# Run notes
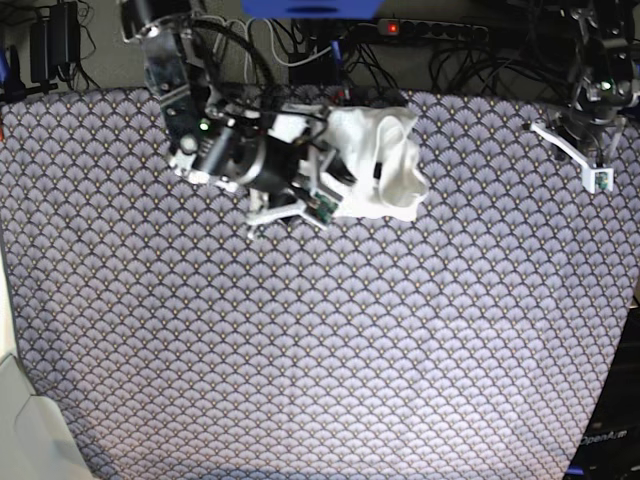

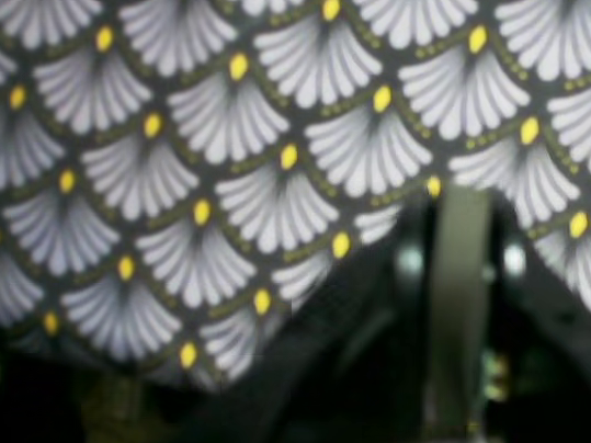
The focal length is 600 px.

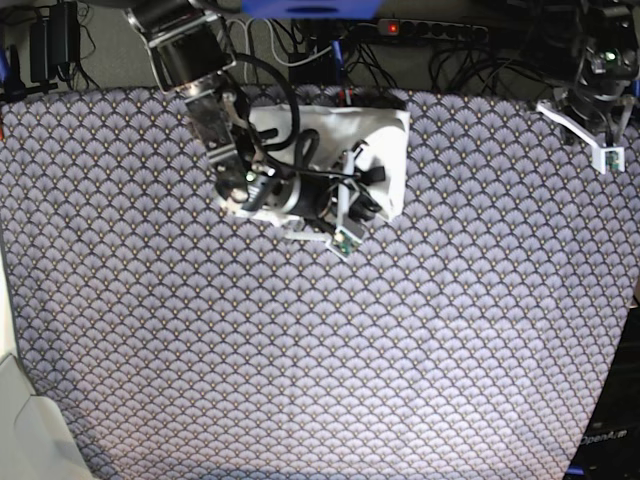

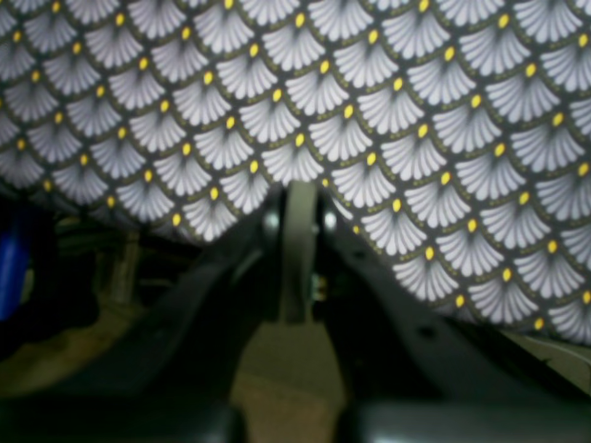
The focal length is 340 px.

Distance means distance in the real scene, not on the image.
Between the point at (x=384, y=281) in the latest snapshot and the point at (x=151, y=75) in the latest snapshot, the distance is 175 mm.
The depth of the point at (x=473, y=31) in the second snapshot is 149 mm.
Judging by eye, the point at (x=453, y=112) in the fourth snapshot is 171 mm from the camera.
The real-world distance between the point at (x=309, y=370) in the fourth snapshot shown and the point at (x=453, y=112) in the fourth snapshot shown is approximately 1049 mm.
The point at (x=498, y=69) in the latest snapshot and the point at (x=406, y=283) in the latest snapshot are 117 mm apart.
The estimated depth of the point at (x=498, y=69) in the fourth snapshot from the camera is 167 mm.
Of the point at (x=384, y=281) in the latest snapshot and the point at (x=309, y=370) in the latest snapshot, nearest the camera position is the point at (x=384, y=281) in the latest snapshot.
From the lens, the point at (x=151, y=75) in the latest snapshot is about 184 mm away.
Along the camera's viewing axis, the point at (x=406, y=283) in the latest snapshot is 175 mm out.
